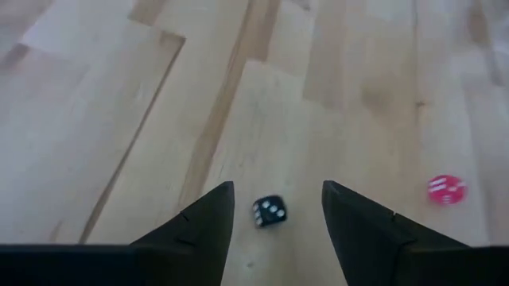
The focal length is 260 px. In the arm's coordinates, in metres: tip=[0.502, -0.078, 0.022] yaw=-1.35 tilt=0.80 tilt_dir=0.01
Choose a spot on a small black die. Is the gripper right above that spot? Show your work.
Small black die: pixel (270, 211)
Spot straight below the gripper: (266, 202)
Offset right in the image ~ 0.002 m
Offset up in the image ~ -0.005 m
Image right, in the arm's axes = (cos(yaw), sin(yaw)) = (cos(-1.35), sin(-1.35)) = (0.219, -0.976)
Image up, in the arm's axes = (-sin(yaw), cos(yaw)) = (0.976, 0.219)
Move = offset right * image right + offset up * image up = 0.002 * (0.219, -0.976) + (-0.005) * (0.976, 0.219) = (-0.004, -0.003) m
Target = tip + move = (0.502, -0.078) + (-0.004, -0.003) = (0.498, -0.081) m
Length of the move = sqrt((-0.004)**2 + (-0.003)**2) = 0.005 m
Lined up (within 0.02 m)? 0.005 < 0.02, so yes
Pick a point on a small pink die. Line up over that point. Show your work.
Small pink die: pixel (444, 189)
Spot straight below the gripper: (266, 202)
Offset right in the image ~ 0.114 m
Offset up in the image ~ 0.012 m
Image right, in the arm's axes = (cos(yaw), sin(yaw)) = (cos(-1.35), sin(-1.35)) = (0.219, -0.976)
Image up, in the arm's axes = (-sin(yaw), cos(yaw)) = (0.976, 0.219)
Move = offset right * image right + offset up * image up = 0.114 * (0.219, -0.976) + 0.012 * (0.976, 0.219) = (0.037, -0.109) m
Target = tip + move = (0.502, -0.078) + (0.037, -0.109) = (0.539, -0.187) m
Length of the move = sqrt(0.037**2 + (-0.109)**2) = 0.115 m
Lined up before moving (within 0.02 m)? 0.115 >= 0.02, so no
